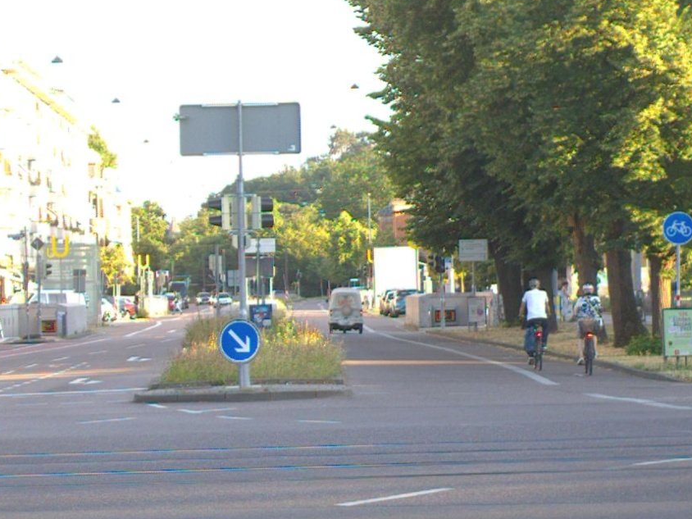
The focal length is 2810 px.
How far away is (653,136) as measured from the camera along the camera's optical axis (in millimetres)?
57689

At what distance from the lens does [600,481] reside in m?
21.6

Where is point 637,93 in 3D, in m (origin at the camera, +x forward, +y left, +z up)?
(61.28, -6.34, 3.57)

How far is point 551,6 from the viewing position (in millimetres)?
60162

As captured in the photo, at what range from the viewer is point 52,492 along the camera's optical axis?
71.2ft

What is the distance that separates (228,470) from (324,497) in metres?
3.79

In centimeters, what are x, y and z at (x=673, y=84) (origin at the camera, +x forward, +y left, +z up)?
(5707, -663, 351)

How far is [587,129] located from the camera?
59608 millimetres

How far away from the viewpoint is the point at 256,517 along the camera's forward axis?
19079mm

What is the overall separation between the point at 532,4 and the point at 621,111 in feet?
10.6

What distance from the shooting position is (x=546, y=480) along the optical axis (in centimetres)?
2185

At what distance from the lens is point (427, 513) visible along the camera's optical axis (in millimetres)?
19250

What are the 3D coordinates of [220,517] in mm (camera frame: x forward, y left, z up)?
(19107, 860, -1748)

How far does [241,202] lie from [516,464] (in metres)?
22.8

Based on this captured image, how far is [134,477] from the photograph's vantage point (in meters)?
23.3
